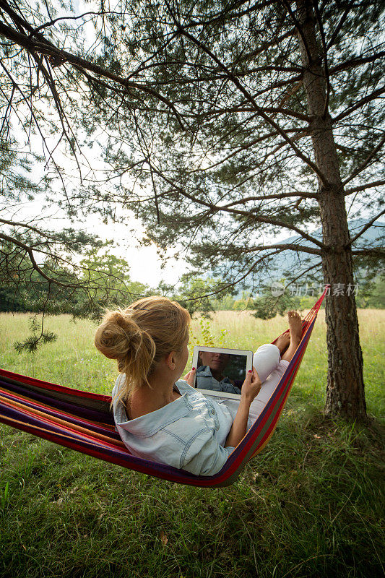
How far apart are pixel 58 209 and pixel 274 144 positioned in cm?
209

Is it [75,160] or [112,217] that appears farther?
[112,217]

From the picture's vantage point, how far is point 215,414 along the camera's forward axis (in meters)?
1.06

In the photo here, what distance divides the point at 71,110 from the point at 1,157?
2.39 feet

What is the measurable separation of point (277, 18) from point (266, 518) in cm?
272

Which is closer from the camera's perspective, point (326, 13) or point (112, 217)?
point (326, 13)

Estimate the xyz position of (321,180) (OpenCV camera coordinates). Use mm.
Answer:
(1062, -892, 2090)

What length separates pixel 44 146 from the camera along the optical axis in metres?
1.51

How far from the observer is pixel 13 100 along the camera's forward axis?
164 cm

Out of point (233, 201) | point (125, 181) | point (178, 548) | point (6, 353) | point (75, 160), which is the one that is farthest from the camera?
point (6, 353)

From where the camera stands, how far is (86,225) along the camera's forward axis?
209 centimetres

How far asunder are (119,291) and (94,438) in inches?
47.0

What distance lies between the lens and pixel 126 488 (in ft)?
5.16

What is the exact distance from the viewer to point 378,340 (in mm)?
4914

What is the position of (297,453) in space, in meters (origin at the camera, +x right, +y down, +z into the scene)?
(0.78, 1.22, 1.87)

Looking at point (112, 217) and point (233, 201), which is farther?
point (233, 201)

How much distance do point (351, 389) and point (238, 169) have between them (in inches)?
84.4

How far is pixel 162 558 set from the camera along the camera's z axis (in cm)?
119

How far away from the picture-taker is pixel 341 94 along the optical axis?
207cm

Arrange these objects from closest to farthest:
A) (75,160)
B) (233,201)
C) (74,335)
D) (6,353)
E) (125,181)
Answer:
(75,160) < (125,181) < (233,201) < (6,353) < (74,335)

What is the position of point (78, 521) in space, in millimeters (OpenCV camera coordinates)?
(-607, 1235, 1345)

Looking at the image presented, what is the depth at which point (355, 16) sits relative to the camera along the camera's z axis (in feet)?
4.56

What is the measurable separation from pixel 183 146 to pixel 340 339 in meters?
2.16
